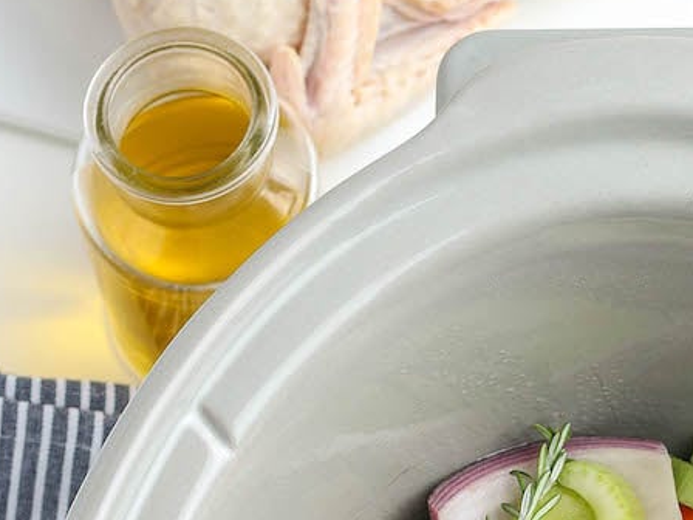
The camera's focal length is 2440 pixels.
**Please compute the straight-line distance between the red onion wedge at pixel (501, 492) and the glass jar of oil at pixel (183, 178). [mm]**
125 mm.

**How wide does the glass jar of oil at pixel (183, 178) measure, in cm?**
6.5 cm.

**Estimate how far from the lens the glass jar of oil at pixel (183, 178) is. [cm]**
66.1 cm.

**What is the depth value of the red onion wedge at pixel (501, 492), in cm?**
64.0 cm.

